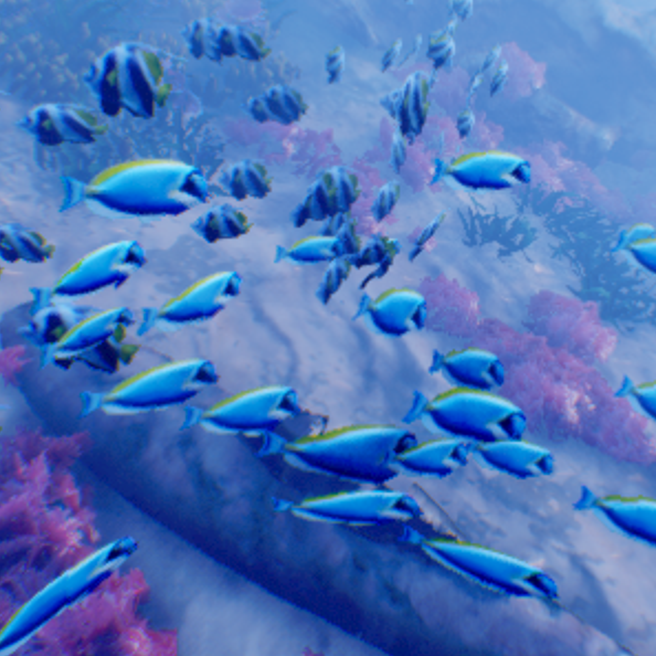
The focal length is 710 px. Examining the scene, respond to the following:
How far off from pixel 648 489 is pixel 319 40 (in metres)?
11.0

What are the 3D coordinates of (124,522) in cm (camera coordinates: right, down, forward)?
(-172, 167, 721)

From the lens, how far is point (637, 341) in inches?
460

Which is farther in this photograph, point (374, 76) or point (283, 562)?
point (374, 76)

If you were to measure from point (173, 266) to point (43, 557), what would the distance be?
4.20 m

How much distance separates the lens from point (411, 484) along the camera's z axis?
6585mm

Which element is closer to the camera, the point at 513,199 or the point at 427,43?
the point at 427,43

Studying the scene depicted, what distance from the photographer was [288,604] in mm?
6782

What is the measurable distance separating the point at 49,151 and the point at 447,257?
20.2 feet

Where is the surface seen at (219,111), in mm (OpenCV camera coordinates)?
(-1852, -3885, 12717)

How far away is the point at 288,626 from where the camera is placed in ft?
21.7

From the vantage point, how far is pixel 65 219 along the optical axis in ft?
32.9

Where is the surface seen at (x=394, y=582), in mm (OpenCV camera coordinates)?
(626, 2099, 6395)

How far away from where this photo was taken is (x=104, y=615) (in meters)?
6.00

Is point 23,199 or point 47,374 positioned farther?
point 23,199

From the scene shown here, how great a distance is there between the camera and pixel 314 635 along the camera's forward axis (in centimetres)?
656

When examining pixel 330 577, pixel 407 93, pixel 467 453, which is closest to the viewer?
pixel 407 93

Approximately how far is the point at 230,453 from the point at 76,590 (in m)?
3.28

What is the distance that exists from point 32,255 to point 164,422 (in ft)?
6.49

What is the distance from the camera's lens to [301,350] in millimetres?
9435

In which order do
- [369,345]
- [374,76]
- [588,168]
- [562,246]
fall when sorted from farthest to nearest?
1. [588,168]
2. [374,76]
3. [562,246]
4. [369,345]

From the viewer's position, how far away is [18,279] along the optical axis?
8.83 m

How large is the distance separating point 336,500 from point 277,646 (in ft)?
10.4
